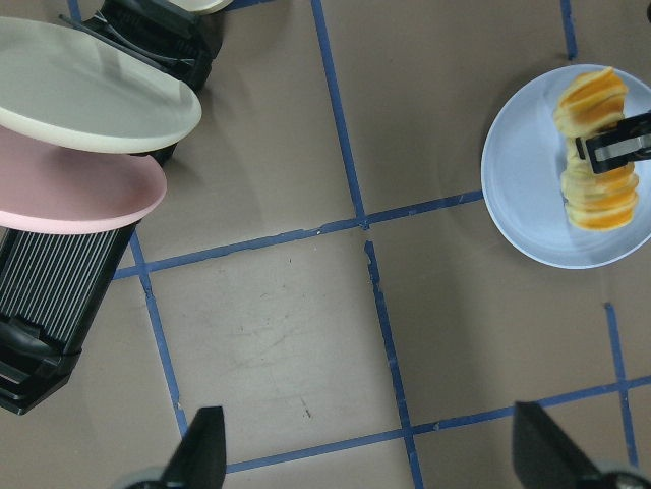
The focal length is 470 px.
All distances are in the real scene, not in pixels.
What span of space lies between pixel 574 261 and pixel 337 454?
33.1 centimetres

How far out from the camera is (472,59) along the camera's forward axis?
479 mm

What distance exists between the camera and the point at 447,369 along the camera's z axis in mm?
516

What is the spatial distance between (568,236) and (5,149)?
0.54 meters

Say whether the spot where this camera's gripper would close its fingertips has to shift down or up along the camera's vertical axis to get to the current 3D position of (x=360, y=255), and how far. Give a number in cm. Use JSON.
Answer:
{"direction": "up", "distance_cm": 4.6}

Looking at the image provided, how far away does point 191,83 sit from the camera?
46.0 centimetres

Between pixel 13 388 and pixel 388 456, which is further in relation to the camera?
pixel 388 456

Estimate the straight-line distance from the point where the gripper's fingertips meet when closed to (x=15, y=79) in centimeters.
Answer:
34.5

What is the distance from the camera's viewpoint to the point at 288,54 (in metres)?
0.48

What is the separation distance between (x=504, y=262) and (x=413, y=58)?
0.763ft

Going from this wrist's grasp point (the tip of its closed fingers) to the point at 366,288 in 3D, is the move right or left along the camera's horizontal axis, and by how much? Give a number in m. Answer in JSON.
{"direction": "right", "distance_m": 0.028}

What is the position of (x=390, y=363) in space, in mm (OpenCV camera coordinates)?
(66, 131, 515)

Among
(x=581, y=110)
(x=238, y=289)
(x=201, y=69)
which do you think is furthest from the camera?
(x=238, y=289)

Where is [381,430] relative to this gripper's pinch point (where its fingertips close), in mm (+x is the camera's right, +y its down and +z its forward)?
(46, 149, 363)

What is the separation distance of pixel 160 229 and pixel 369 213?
22.2cm

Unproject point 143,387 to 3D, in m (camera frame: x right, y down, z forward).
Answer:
(-0.205, 0.158, 0.518)

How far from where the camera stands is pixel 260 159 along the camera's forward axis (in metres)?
0.49

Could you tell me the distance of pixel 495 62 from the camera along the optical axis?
47.9 centimetres

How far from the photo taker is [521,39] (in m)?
0.48

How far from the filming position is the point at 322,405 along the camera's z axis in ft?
1.71

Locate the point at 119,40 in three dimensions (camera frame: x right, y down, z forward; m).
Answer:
(-0.192, -0.186, 0.429)

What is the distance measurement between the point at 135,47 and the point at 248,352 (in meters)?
0.32

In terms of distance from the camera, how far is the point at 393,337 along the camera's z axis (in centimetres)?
51.2

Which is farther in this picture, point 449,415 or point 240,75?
point 449,415

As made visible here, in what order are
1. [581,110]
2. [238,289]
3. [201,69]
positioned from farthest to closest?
[238,289]
[201,69]
[581,110]

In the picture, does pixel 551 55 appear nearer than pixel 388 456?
Yes

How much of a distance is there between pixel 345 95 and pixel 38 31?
0.908 feet
